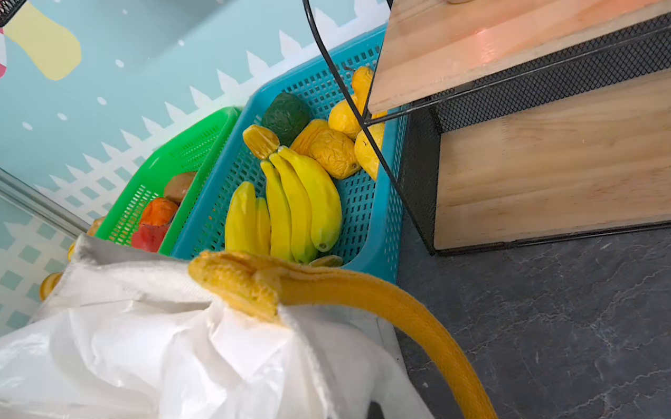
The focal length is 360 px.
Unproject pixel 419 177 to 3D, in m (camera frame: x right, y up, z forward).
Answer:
(0.081, 0.028, 0.333)

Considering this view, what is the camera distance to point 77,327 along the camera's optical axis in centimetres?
15.9

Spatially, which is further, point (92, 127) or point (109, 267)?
point (92, 127)

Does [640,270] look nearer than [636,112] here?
Yes

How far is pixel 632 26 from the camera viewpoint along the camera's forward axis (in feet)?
0.556

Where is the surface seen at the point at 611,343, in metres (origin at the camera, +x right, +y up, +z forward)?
(0.189, -0.086, 0.226)

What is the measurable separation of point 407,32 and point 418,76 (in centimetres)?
6.3

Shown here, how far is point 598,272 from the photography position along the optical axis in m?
0.256

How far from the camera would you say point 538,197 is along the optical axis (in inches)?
12.09

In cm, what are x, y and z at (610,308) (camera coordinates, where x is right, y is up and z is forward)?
(19.8, -6.7, 23.8)

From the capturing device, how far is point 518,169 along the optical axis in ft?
1.097

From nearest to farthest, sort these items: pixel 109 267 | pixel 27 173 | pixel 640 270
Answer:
pixel 109 267
pixel 640 270
pixel 27 173

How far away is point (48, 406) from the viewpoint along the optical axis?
0.557ft

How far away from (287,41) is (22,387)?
0.468 metres

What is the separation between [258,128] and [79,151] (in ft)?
1.609

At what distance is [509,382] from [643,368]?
82 millimetres

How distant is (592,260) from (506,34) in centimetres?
17.7

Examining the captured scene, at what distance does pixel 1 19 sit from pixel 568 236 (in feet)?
1.790

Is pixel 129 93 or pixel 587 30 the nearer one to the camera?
pixel 587 30

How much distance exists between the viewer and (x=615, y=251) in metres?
0.258

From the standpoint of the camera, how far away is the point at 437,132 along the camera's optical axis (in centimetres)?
41.4

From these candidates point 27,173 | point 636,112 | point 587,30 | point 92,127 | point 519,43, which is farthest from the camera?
point 27,173

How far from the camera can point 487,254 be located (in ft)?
1.031
